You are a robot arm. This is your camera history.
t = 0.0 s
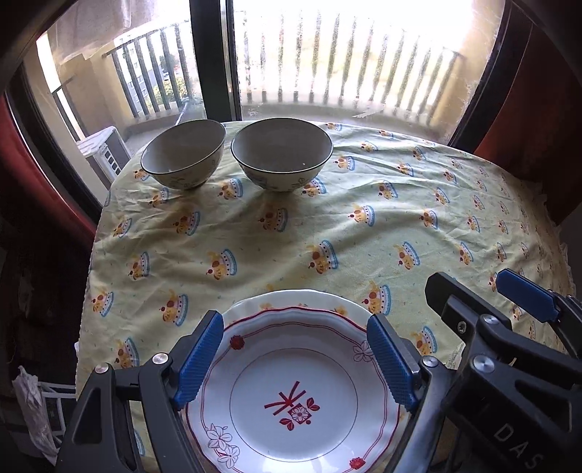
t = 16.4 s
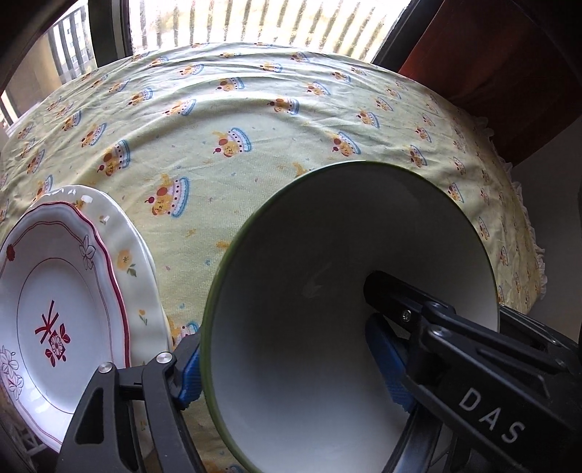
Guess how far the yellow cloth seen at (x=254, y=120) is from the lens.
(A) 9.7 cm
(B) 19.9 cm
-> (B)
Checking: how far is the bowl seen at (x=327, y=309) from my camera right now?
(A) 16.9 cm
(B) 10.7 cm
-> (B)
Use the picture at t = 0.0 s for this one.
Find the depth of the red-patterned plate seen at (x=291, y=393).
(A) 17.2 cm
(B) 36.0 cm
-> (A)
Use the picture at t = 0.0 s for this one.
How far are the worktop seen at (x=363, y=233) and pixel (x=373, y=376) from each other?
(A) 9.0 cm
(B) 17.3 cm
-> (B)
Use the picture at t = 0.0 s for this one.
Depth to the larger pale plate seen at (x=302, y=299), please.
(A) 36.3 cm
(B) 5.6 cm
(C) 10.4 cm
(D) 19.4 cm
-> (D)
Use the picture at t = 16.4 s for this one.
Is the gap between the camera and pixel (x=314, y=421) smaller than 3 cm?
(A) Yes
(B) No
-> (B)
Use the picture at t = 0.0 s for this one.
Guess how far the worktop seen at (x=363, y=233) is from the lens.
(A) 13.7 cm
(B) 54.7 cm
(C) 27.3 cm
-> (C)
